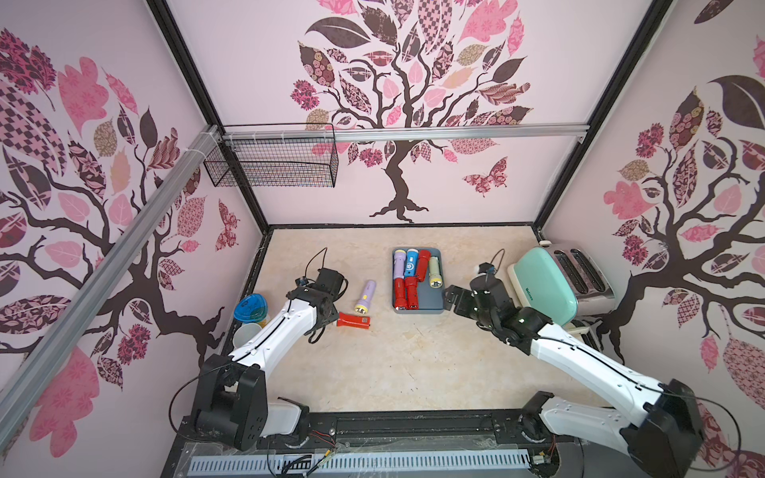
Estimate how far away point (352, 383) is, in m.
0.84
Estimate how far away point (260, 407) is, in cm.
44.4
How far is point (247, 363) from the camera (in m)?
0.44
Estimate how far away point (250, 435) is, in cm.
43.4
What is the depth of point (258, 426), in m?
0.45
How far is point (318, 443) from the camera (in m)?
0.74
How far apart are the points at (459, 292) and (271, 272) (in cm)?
72.3
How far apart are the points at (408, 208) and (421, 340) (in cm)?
56.1
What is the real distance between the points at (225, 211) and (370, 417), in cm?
81.1
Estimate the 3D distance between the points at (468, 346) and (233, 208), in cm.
91.6
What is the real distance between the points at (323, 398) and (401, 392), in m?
0.22
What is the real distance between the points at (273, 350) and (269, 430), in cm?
19.3
